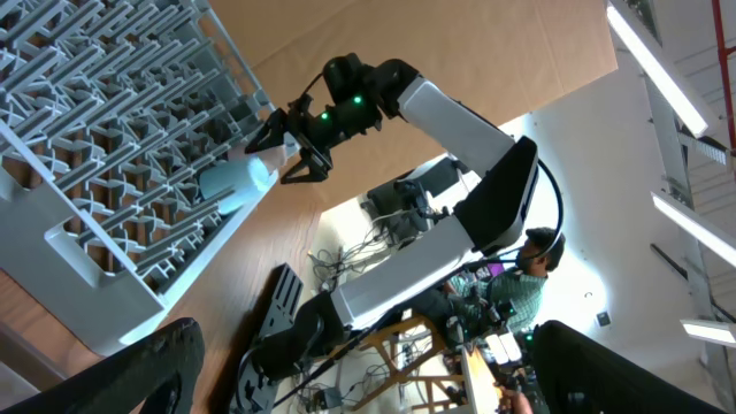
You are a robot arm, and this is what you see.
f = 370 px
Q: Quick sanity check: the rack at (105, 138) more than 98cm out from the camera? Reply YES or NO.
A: NO
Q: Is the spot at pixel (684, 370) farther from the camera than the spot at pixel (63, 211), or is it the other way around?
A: spot at pixel (684, 370)
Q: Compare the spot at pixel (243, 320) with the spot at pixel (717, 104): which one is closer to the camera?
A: spot at pixel (243, 320)
